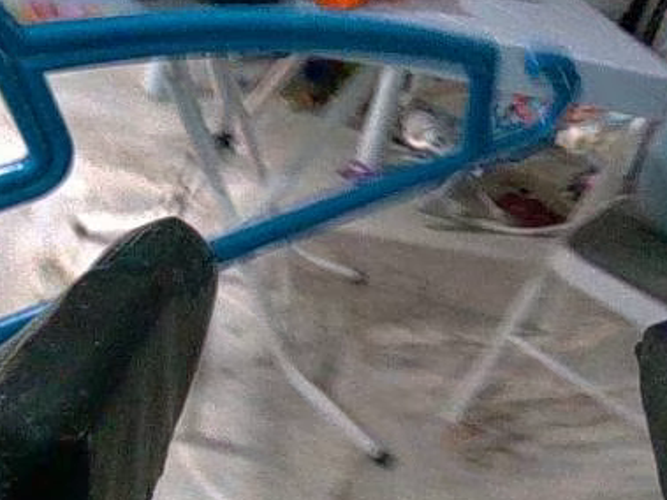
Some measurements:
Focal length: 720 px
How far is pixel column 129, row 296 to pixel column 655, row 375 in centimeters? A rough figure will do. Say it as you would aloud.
Seven centimetres
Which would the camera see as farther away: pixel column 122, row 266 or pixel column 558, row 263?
Pixel column 558, row 263
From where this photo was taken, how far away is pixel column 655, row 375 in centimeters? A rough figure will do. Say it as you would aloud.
Ten centimetres
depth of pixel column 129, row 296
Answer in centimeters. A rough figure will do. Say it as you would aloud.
Eight centimetres
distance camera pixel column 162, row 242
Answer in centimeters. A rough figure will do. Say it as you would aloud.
Nine centimetres
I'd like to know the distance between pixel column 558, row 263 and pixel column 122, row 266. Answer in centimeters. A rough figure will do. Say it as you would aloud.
One hundred one centimetres
